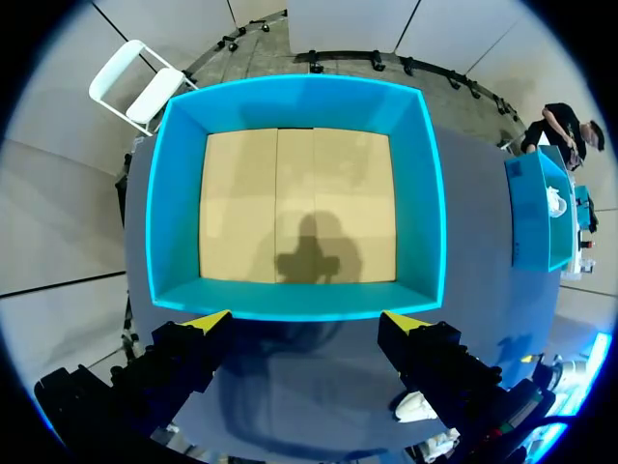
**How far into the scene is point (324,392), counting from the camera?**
Approx. 34.3cm.

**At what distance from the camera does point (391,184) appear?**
Approx. 34.1cm.

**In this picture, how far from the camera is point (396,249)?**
Approx. 34.1cm.

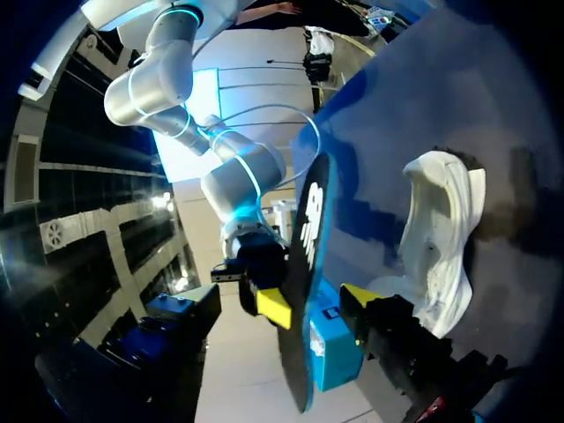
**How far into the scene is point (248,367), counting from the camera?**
Approx. 163.4cm.

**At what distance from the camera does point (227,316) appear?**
Approx. 242.3cm.

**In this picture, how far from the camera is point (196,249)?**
Approx. 234.4cm.

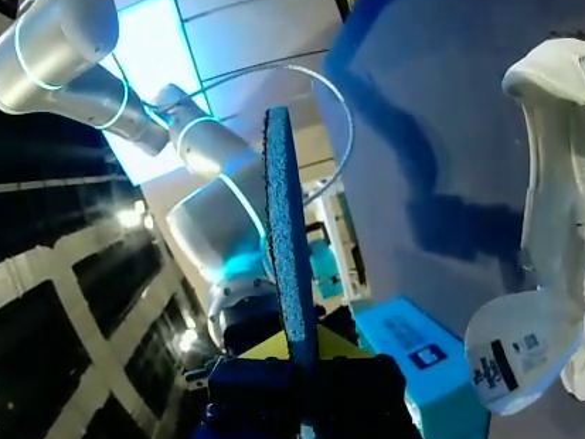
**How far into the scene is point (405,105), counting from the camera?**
Approx. 42.7cm.

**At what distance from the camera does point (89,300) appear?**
Approx. 375.0cm.

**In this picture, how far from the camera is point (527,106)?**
Approx. 12.5cm.

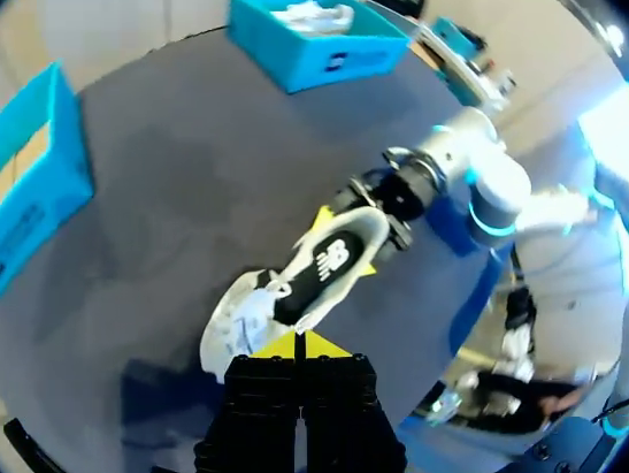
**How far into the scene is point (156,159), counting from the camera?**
Approx. 32.2cm.

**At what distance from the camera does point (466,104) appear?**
Approx. 130.6cm.

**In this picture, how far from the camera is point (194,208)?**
Approx. 32.6cm.

